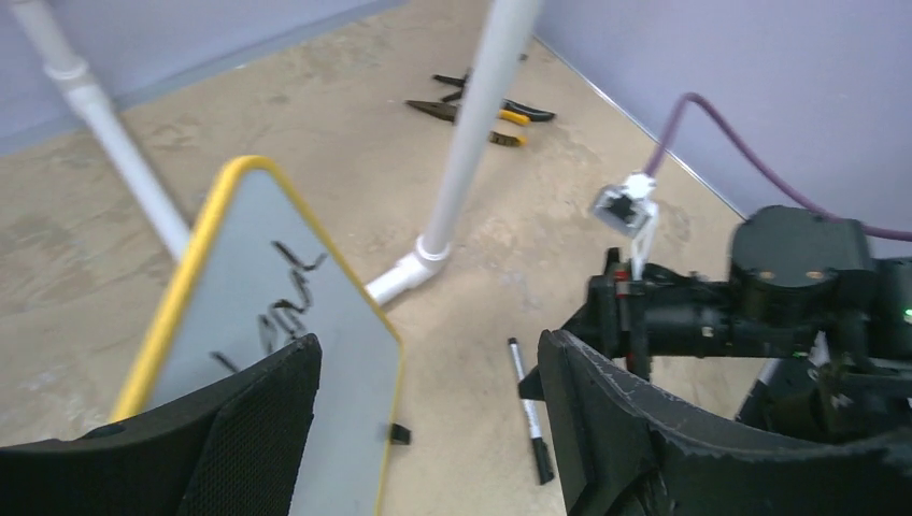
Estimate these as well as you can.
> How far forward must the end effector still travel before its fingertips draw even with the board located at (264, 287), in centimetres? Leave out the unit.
5.1
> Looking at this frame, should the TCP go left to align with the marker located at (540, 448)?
nope
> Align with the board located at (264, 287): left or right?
left
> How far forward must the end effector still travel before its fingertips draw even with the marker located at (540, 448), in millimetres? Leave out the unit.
78
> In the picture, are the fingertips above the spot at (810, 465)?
yep
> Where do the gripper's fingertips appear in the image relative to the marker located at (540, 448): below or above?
above
